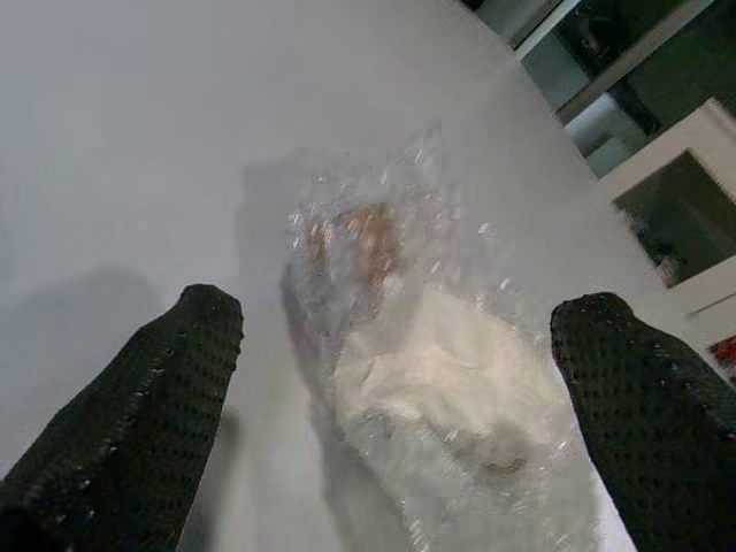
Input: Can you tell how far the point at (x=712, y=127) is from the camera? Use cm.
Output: 88.8 cm
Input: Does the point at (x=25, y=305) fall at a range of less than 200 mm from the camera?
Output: yes
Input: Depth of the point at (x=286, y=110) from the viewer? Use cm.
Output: 21.2 cm
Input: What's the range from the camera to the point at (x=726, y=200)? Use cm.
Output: 86.5 cm
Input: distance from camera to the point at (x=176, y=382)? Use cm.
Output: 7.0 cm
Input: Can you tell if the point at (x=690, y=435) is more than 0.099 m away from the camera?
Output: no
